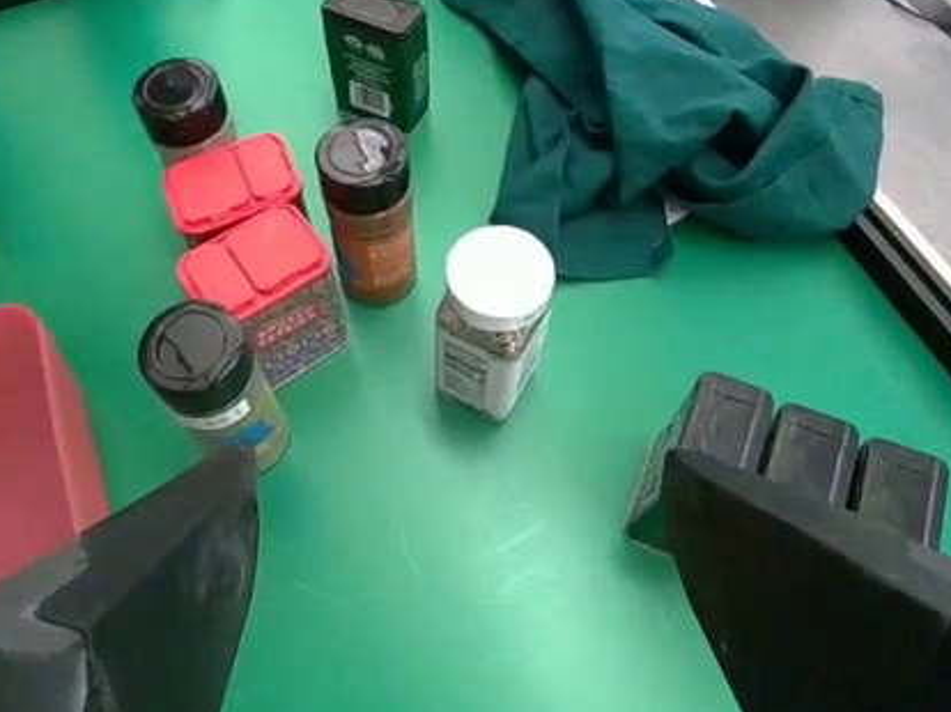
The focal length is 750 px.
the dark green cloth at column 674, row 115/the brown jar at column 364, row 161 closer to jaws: brown jar
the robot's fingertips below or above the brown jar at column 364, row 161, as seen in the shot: below
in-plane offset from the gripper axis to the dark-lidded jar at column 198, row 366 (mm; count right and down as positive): [-90, 55]
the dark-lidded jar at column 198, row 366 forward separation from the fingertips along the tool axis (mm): 181
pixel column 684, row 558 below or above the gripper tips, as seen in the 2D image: below
